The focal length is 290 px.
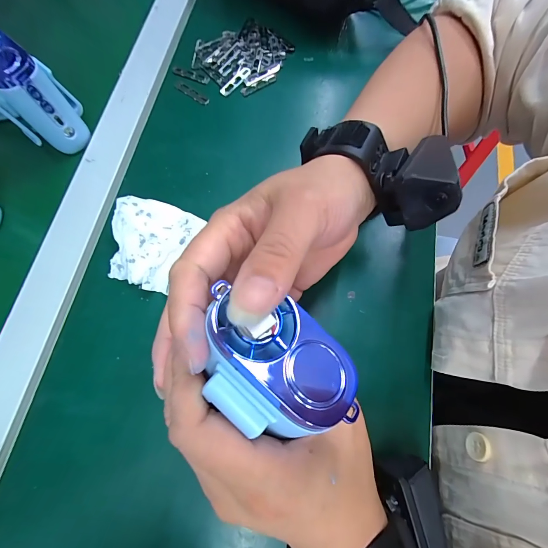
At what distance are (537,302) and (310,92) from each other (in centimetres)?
28.0

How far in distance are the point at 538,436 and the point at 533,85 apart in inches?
8.30

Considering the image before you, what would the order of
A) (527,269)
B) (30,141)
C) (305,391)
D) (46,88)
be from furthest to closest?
(30,141), (46,88), (527,269), (305,391)

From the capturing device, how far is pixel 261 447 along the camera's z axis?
113mm

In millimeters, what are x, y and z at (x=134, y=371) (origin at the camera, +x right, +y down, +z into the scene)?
(-111, 77, 232)

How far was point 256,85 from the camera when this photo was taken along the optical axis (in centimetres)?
31.3

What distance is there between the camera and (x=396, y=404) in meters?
0.230

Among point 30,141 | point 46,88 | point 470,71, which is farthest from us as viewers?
point 30,141

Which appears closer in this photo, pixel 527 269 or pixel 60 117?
pixel 527 269

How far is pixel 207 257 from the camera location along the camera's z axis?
0.132m

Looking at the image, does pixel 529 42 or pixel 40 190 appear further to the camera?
pixel 40 190

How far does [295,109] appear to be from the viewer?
30.6 centimetres

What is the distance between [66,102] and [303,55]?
0.811ft

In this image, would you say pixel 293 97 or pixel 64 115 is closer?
pixel 64 115

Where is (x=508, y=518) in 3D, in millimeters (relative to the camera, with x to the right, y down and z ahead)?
(119, 125, 148)

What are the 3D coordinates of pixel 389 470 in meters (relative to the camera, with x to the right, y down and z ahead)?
(0.071, 0.122, 0.181)

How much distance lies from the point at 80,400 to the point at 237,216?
0.194 meters

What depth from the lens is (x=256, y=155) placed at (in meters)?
0.286

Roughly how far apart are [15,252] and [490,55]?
1.503 ft

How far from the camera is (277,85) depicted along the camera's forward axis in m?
0.316

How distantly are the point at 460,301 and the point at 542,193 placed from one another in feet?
0.271

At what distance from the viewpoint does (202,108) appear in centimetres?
30.6

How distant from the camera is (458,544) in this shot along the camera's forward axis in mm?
183
